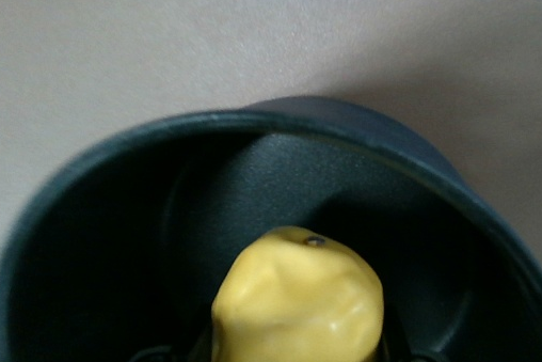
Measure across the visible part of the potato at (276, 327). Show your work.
Actual size ≈ 5.1 cm
Edge pixels: (212, 327), (382, 327)
Size in pixels = 382 - 212 = 170 px
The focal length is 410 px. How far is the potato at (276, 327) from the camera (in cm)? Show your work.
Distance = focal length · actual size / size in pixels = 410 · 5.1 / 170 = 12.3 cm
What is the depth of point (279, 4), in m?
0.170
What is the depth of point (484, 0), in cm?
15.8
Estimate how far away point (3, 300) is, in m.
0.122
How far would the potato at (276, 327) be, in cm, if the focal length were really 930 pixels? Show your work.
Distance = focal length · actual size / size in pixels = 930 · 5.1 / 170 = 27.9 cm
